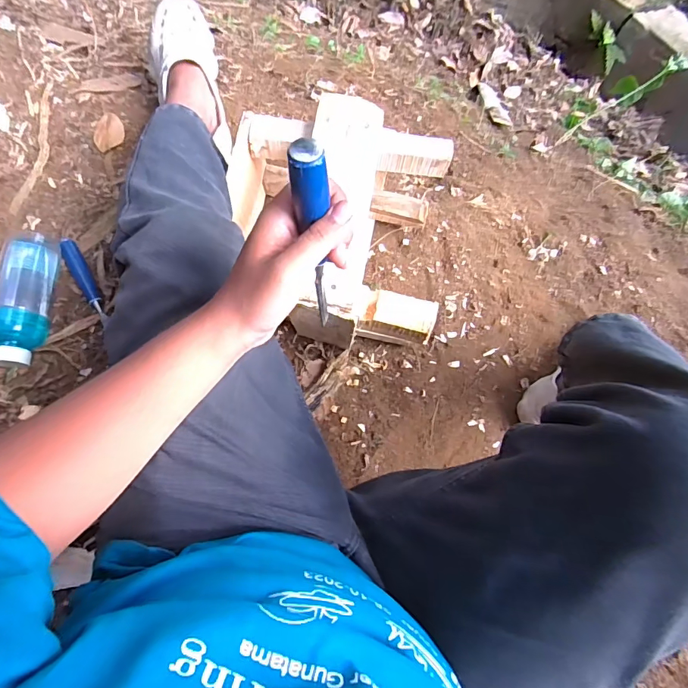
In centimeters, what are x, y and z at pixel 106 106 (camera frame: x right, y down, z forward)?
(-44.5, -44.5, 79.5)

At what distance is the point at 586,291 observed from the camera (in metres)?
0.826

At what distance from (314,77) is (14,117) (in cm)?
64.2

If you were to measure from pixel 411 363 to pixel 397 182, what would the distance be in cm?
37.8

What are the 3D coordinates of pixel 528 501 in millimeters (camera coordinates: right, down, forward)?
(126, 107, 289)

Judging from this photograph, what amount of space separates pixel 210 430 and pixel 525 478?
267 mm

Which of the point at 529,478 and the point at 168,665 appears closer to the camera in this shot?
the point at 168,665

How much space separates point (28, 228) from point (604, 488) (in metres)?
0.852

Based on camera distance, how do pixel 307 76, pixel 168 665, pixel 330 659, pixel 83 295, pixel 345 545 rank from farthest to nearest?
pixel 307 76
pixel 83 295
pixel 345 545
pixel 330 659
pixel 168 665

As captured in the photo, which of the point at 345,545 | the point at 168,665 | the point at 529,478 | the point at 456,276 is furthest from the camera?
the point at 456,276

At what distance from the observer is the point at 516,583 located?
11.19 inches

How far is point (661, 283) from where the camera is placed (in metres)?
0.940

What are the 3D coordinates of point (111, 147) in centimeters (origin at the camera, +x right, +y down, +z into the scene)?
(-41.6, -35.1, 75.9)

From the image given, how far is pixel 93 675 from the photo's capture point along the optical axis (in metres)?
0.185

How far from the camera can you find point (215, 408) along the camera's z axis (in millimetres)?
394

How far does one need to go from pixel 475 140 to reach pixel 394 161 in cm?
79.8

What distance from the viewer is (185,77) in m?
0.672

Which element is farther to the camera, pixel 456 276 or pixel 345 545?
pixel 456 276

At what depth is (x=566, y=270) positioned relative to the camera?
85.0 centimetres

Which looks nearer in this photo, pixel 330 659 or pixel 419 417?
pixel 330 659

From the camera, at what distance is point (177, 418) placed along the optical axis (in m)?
0.319

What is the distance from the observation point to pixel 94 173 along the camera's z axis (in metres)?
0.746

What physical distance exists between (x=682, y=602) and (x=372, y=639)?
181mm
